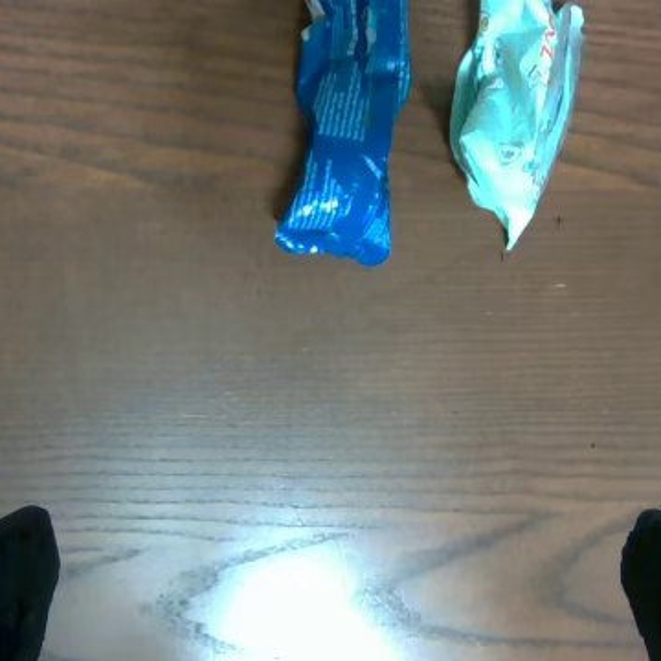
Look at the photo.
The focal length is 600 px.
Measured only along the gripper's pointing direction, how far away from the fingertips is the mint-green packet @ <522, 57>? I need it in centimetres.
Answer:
It's 24 centimetres.
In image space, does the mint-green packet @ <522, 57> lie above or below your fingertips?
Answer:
In the picture, the mint-green packet @ <522, 57> is above the fingertips.
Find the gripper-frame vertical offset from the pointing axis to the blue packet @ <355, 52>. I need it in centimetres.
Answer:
It's 7 centimetres up.
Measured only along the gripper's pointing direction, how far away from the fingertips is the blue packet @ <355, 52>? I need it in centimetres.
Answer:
It's 24 centimetres.
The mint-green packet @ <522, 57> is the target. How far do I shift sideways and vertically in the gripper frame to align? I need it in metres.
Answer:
It's 0.09 metres right and 0.07 metres up.
